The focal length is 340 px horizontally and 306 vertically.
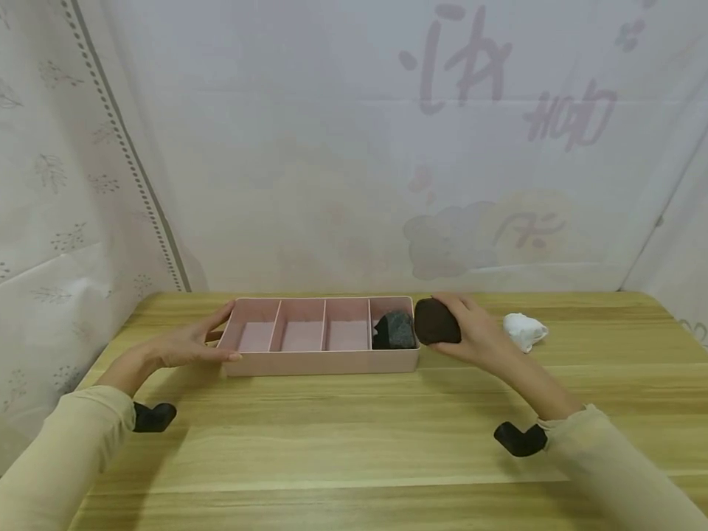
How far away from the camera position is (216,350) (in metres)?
0.469

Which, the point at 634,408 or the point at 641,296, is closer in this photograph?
the point at 634,408

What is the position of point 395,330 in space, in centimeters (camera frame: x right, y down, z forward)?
(6.3, 11.1, 52.4)

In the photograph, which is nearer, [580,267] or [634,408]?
[634,408]

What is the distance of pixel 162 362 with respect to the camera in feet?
1.437

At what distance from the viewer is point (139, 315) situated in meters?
0.630

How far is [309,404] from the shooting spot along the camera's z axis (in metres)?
0.491

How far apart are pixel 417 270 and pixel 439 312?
7.58 inches

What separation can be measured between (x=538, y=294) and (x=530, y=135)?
0.355 m

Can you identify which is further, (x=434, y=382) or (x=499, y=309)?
(x=499, y=309)

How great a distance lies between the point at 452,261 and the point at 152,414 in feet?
1.622

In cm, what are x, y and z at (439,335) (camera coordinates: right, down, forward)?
(10.8, 9.9, 42.8)

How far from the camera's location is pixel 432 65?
40.8 centimetres

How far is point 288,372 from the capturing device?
532mm

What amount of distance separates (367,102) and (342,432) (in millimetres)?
469

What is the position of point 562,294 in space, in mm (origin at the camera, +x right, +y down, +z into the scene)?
(426, 67, 676)

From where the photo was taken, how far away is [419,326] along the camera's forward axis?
0.448 meters

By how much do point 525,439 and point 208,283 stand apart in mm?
571

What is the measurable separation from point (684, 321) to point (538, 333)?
0.997ft

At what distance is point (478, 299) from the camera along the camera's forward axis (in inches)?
26.40

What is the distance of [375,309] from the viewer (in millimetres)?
575
